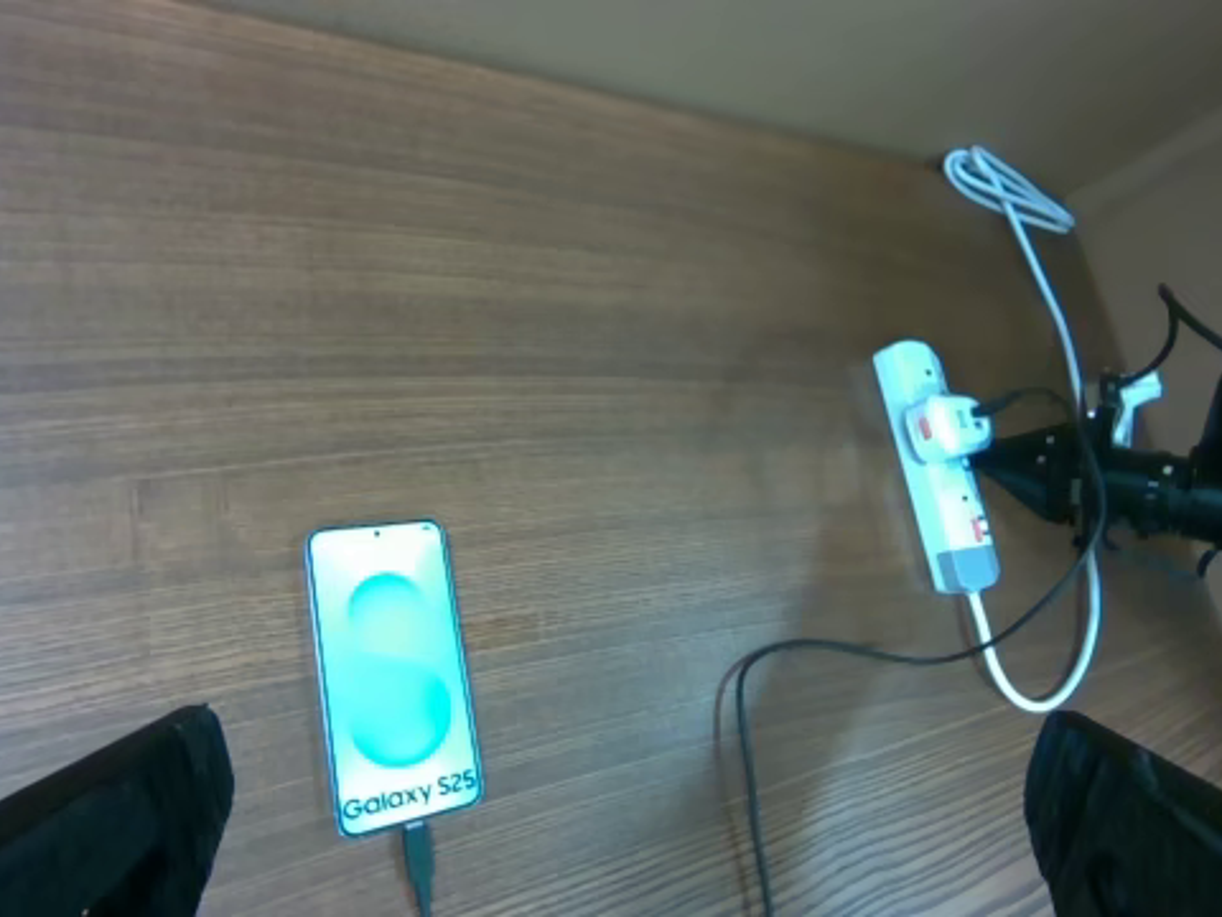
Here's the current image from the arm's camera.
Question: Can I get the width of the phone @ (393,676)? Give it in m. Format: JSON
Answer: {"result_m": 0.069}

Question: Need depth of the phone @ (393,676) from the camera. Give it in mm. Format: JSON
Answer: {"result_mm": 405}

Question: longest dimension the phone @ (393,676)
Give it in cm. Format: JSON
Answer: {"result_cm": 14.3}

